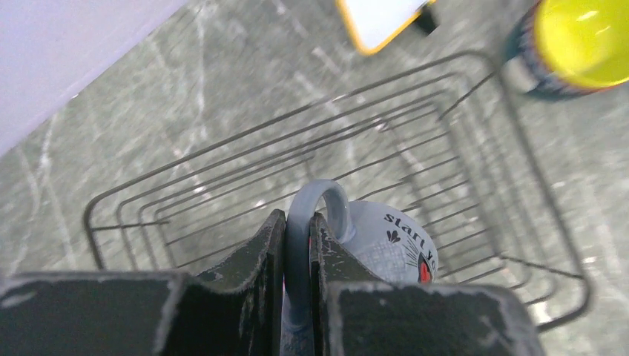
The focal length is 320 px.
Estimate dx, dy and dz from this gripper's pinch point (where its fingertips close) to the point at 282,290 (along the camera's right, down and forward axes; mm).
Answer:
(-5, 22, -34)

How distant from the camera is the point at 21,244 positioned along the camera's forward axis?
417 mm

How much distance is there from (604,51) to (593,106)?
0.248ft

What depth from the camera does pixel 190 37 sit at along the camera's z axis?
1.369ft

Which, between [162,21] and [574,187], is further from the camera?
[162,21]

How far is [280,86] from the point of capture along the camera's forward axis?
1.337 feet

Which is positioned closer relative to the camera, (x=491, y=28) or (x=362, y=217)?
(x=362, y=217)

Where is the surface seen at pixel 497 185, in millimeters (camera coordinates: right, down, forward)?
(223, 6, 387)

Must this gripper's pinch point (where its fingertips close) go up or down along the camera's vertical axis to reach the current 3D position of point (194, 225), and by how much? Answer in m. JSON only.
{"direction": "down", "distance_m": 0.041}

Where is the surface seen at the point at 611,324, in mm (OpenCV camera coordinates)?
(349, 169, 372)

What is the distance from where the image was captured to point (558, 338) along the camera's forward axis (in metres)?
0.374

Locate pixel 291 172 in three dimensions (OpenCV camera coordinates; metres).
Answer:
(-0.027, -0.009, 0.402)

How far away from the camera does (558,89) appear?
32.0 cm

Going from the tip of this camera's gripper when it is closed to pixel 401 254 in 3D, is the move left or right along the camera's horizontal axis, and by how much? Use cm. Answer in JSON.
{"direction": "right", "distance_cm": 4.7}

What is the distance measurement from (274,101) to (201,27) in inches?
5.51

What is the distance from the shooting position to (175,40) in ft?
1.372

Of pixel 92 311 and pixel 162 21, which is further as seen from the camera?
pixel 162 21

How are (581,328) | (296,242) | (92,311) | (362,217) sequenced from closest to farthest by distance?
(92,311)
(296,242)
(362,217)
(581,328)

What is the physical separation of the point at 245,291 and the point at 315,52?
39.2 cm

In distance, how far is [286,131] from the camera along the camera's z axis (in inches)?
15.91

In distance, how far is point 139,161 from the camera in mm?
413

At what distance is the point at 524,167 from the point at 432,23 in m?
0.206

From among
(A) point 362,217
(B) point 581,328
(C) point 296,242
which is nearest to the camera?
(C) point 296,242

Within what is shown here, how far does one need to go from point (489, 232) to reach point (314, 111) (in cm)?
26.0

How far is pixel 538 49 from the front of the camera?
303 millimetres

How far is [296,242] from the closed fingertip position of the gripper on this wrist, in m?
0.025
